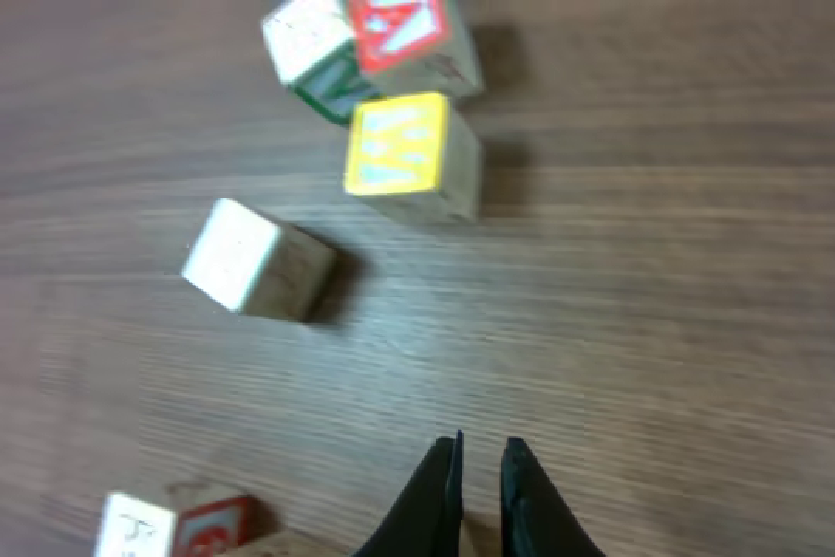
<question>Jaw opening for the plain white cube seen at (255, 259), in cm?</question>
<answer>The plain white cube seen at (255, 259): about 4.3 centimeters.</answer>
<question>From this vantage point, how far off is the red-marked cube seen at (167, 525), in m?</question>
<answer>I'd estimate 0.150 meters.</answer>
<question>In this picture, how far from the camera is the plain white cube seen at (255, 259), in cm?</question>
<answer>Depth: 15.6 centimeters.</answer>
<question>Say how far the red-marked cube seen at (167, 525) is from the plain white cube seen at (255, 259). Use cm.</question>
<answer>It's about 8.4 centimeters.</answer>
